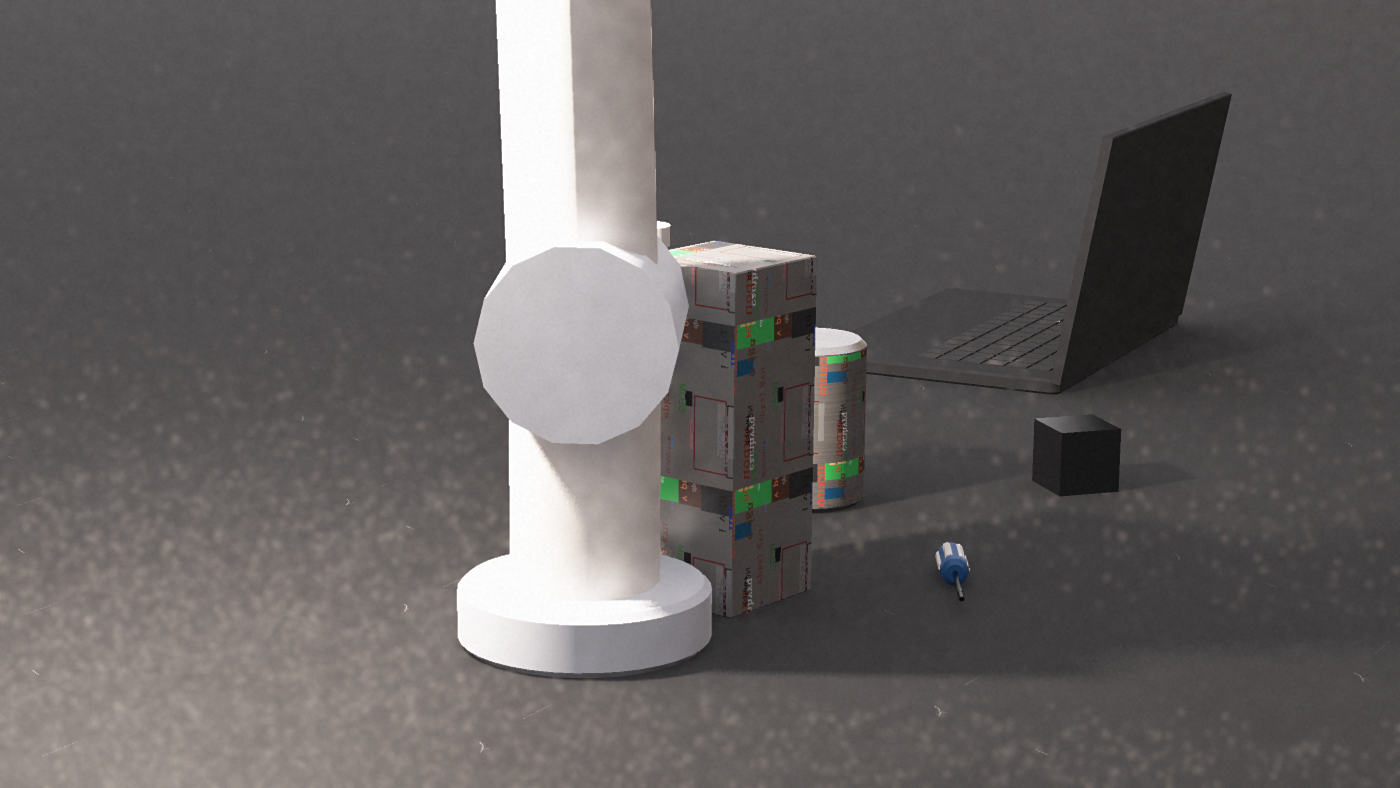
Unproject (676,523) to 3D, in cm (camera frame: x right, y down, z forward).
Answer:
(-1.4, 7.5, 166.0)

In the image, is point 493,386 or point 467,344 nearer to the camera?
point 493,386

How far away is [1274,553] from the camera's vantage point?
1.79 metres

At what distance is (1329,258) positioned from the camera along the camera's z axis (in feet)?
9.23

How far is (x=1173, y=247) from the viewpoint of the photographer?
2400 millimetres

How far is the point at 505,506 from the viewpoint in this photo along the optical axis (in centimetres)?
188.1

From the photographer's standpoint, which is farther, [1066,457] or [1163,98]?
[1163,98]

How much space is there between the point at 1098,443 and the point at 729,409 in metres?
0.39

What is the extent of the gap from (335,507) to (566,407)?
40.1 centimetres

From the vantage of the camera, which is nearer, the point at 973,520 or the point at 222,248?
the point at 973,520

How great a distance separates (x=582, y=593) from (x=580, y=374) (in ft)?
0.42

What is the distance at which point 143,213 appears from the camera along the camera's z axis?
9.865ft

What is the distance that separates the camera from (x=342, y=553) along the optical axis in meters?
1.77

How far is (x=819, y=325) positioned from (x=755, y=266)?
0.85 metres

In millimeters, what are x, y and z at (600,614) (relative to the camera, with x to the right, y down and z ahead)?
(-53, 118, 1535)

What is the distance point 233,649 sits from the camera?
5.192 ft

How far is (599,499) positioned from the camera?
1546mm
